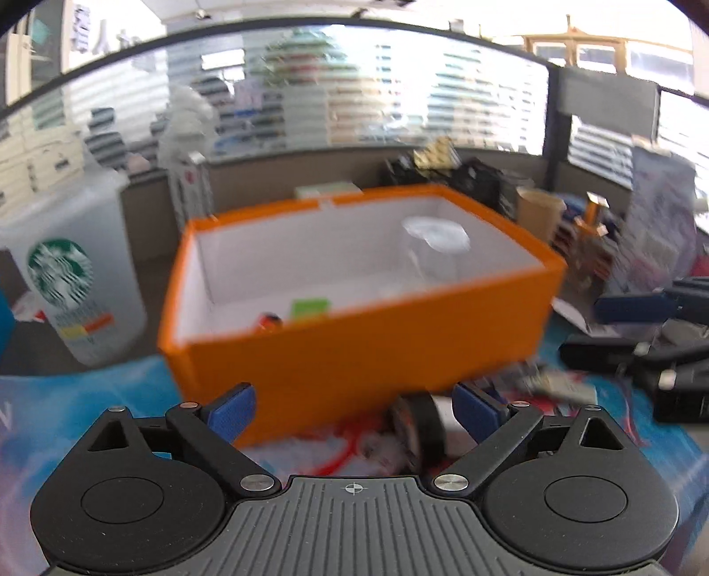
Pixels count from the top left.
Tell me the distance from the camera to point (x=374, y=91).
[A] 4.1 inches [B] 8.4 inches [C] 17.4 inches
Answer: C
Taking 8 inches as the threshold, is point (x=363, y=294) beyond it from the camera?
[A] No [B] Yes
Answer: B
depth from camera for point (x=499, y=327)
[A] 30.6 inches [B] 16.4 inches [C] 4.7 inches [D] 8.8 inches
Answer: D
